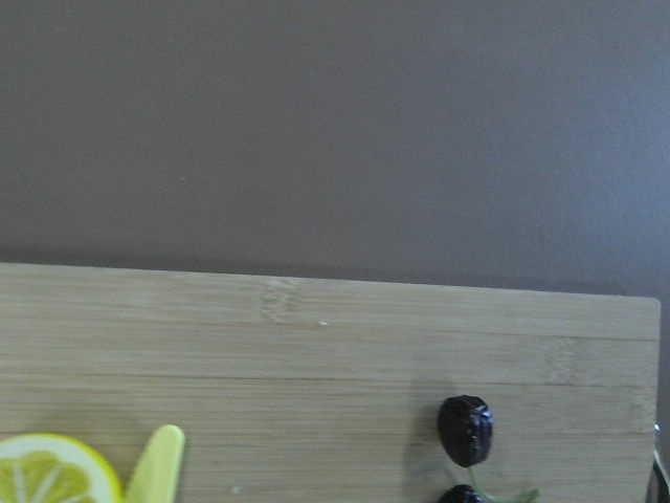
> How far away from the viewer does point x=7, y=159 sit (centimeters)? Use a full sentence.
Measured from the camera, point x=7, y=159 is 20.4 cm away.
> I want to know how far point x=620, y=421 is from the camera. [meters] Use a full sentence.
The distance between the lens and point x=620, y=421 is 0.248 m.
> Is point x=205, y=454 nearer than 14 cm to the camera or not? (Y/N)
N
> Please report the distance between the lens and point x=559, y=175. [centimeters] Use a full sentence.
In this image, the depth of point x=559, y=175 is roughly 25.8 cm.
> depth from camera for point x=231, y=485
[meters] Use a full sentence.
Looking through the camera, point x=231, y=485 is about 0.210 m away.
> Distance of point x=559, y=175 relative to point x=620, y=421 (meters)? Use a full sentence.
Measured point to point, point x=620, y=421 and point x=559, y=175 are 0.131 m apart.
